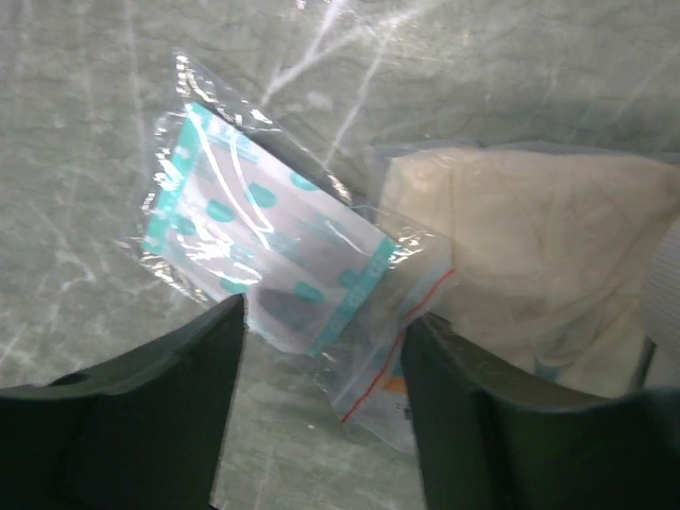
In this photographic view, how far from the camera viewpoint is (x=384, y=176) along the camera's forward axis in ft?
0.459

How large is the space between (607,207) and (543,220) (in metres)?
0.018

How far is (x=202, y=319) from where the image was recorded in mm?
118

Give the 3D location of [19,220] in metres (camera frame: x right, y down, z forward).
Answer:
(-0.154, -0.018, 0.198)

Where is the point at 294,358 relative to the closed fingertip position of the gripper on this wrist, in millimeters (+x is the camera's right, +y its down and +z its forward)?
(-13, 25, 26)

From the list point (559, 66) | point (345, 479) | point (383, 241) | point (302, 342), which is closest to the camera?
point (559, 66)

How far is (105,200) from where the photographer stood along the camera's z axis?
7.03 inches

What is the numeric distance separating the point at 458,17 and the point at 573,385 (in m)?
0.126

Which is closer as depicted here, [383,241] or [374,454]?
[383,241]

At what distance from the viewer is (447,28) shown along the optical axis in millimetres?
120

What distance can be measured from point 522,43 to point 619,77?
0.028m

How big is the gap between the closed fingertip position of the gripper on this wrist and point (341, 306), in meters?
0.011

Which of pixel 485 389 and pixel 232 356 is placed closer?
pixel 485 389

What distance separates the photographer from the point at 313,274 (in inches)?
6.14

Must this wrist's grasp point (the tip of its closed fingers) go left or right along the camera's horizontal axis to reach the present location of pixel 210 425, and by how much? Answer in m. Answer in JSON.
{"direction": "left", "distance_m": 0.027}

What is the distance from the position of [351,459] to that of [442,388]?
11.8 cm

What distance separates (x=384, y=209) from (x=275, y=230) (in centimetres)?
4.1

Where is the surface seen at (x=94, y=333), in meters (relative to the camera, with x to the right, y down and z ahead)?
(-0.123, 0.038, 0.208)

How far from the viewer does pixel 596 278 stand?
0.131 meters

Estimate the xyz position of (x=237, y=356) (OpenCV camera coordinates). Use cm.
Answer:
(-3.3, 3.2, 13.6)

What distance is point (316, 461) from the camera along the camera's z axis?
0.629ft

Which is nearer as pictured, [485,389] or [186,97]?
[485,389]

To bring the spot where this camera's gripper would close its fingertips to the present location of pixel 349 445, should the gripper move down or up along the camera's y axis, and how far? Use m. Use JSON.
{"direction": "down", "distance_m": 0.065}

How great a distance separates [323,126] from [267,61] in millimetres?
29

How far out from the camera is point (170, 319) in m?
0.190

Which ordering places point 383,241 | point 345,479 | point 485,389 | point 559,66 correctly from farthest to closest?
point 345,479, point 383,241, point 559,66, point 485,389

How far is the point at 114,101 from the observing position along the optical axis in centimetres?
16.1
